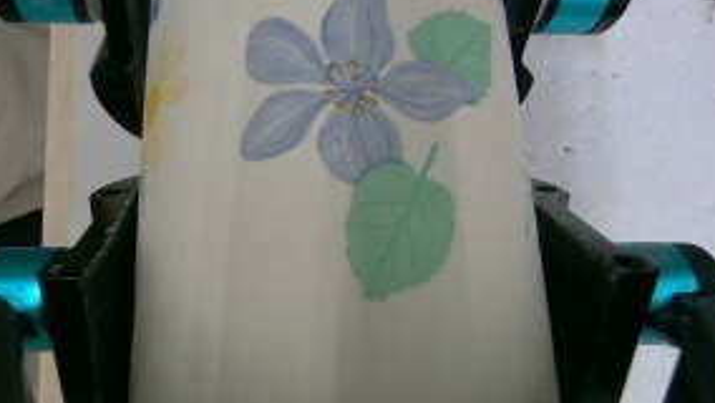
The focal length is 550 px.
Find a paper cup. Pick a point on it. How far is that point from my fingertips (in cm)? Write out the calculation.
Where the fingertips would meet: pixel (322, 273), depth ≈ 11.2 cm
Paper cup: pixel (338, 346), depth ≈ 6.1 cm
Forward = object depth − fingertip depth = 6.1 − 11.2 = -5.1 cm
Right of the fingertips ≈ -0.2 cm
Down from the fingertips ≈ 0.5 cm
Straight-line distance = √(forward² + right² + down²) = √((-5.1)² + (-0.2)² + 0.5²) = 5.1 cm
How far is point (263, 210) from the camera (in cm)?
6.4
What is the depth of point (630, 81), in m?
0.213
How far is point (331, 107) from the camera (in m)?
0.064
